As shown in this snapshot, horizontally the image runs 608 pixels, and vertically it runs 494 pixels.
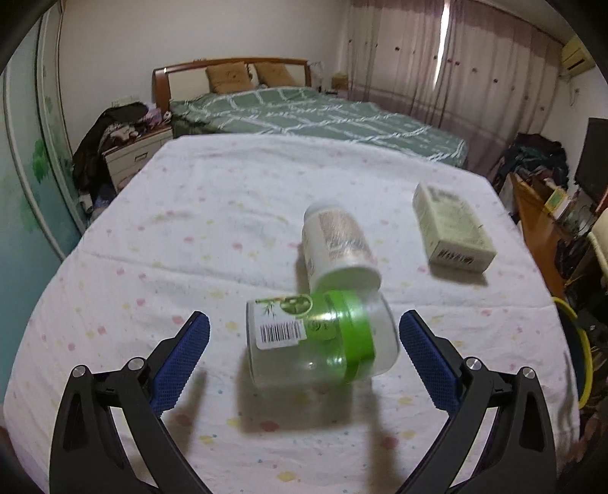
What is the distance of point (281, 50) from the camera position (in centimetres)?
203.6

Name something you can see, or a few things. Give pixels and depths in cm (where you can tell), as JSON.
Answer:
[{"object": "white bottle", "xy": [338, 247], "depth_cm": 14.7}, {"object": "clear jar", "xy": [315, 342]}, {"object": "carton", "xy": [452, 228], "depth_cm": 20.1}, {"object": "table", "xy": [228, 228], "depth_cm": 22.2}]

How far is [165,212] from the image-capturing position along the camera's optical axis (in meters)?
0.236

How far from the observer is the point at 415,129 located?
59.27 inches

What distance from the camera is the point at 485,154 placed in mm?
1971

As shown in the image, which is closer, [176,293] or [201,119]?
[176,293]

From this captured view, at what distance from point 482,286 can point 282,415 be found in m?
0.220

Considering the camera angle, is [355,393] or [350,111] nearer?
[355,393]

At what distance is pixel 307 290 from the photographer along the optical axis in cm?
17.7

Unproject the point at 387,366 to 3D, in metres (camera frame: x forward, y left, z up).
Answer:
(0.105, -0.045, -0.060)

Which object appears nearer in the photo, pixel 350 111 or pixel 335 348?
pixel 335 348

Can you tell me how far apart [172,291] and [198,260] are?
1.47 inches

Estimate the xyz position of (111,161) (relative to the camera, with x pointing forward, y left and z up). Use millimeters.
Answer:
(1207, 1406, 661)

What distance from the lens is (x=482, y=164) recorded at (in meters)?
2.052

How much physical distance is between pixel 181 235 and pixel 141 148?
177.9 cm

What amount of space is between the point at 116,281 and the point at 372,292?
212 mm

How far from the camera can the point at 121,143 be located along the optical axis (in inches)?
48.02

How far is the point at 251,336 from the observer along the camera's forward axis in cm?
9.9
